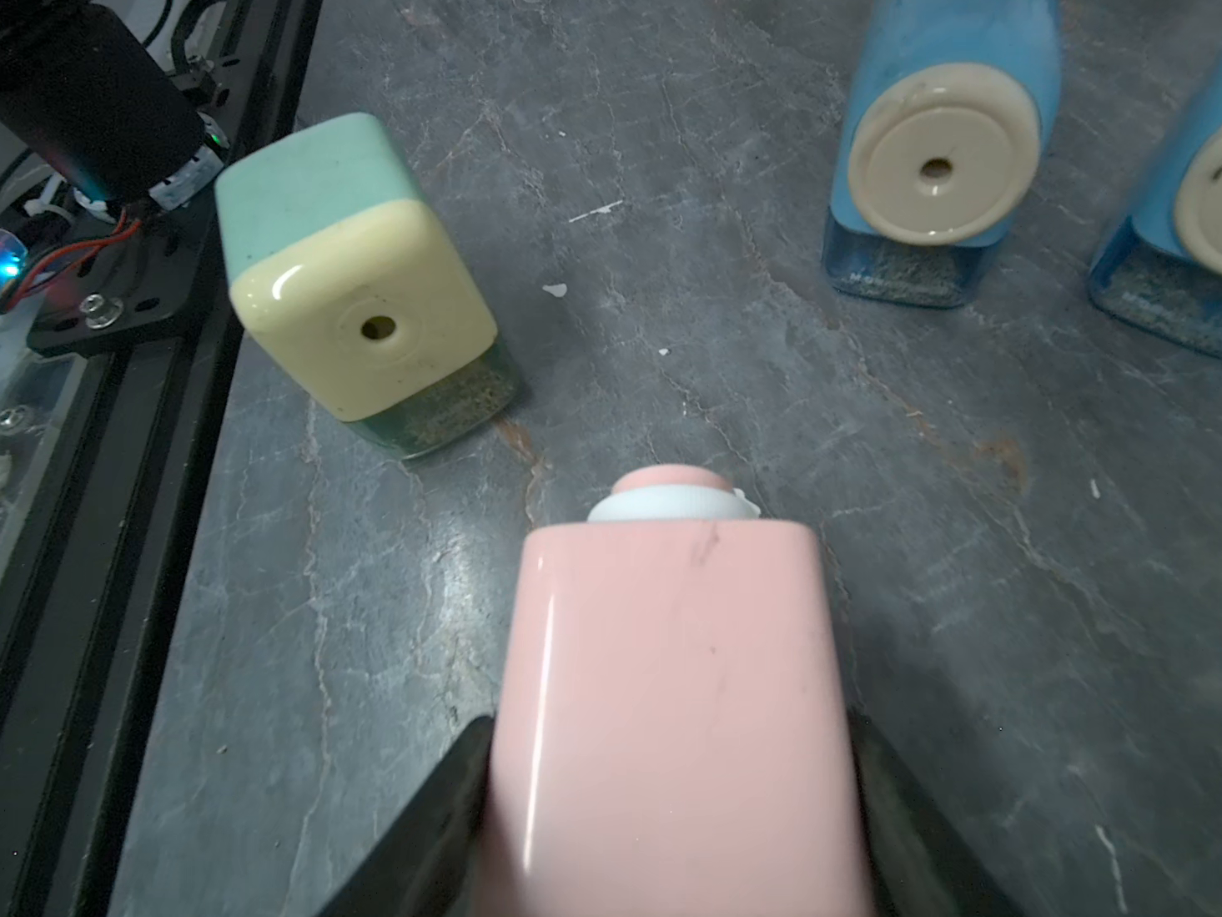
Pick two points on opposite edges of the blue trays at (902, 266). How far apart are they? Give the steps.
Actual span ≈ 5.3 cm
Endpoints: (822, 251), (976, 281)
Span in pixels = √((976 - 822)² + (281 - 251)²) = 157 px
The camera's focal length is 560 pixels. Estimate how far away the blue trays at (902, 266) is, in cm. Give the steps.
Distance from the camera = focal length · actual span / span in pixels = 560 · 5.3 / 157 = 18.9 cm
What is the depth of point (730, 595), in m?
0.087
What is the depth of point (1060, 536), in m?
0.164
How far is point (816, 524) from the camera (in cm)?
17.3
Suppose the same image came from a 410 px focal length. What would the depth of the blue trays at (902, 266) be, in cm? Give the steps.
Distance from the camera = focal length · actual span / span in pixels = 410 · 5.3 / 157 = 13.8 cm
